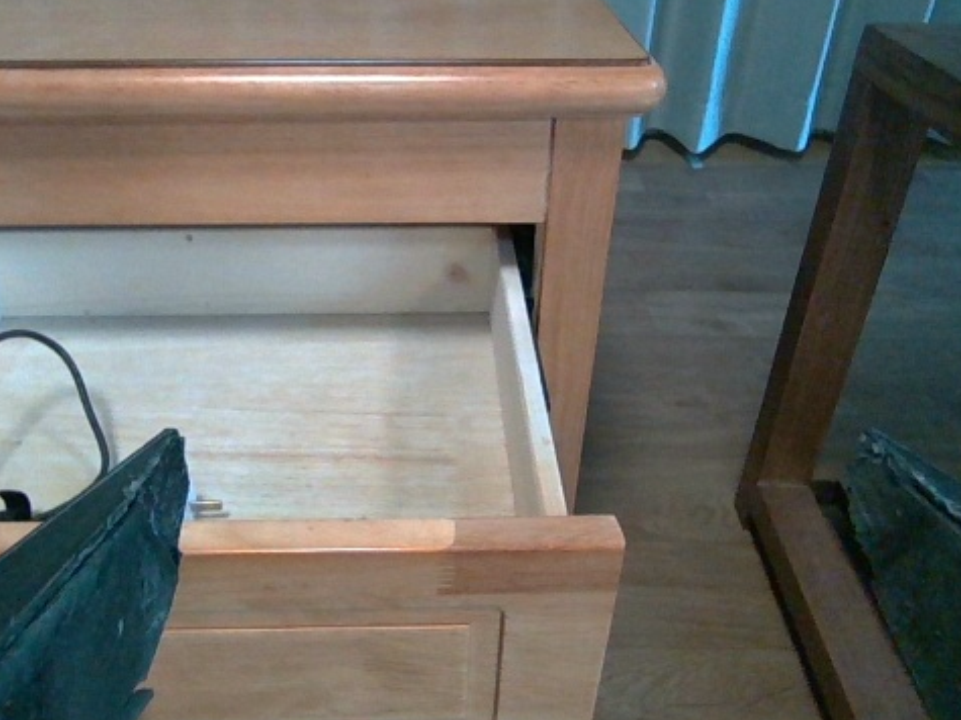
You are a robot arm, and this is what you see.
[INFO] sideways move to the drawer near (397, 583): 2.1 cm left
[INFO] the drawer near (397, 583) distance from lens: 26.4 cm
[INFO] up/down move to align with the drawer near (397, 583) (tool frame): 15.2 cm down
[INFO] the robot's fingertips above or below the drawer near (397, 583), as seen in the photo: above
